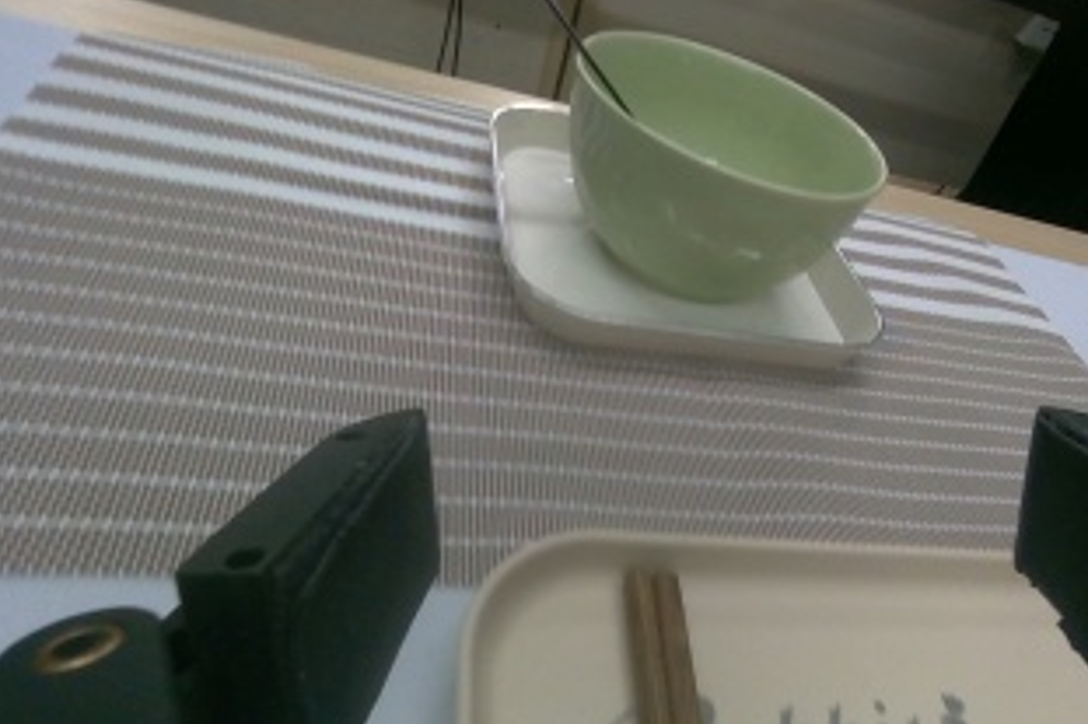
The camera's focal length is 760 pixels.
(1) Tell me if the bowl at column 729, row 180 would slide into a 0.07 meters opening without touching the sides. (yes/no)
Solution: no
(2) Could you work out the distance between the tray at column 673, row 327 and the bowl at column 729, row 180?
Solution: around 0.055 meters
